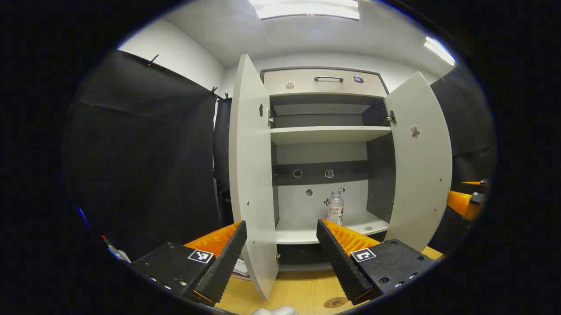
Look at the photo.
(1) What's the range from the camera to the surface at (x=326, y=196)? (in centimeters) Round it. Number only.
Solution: 65
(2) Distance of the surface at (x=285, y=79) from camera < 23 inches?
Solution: yes
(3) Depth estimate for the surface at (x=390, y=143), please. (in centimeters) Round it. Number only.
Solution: 43
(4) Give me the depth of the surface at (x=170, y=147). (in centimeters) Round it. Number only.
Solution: 65
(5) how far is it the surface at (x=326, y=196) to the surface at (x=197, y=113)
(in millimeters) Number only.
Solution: 1019
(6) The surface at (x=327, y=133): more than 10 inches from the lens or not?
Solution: yes
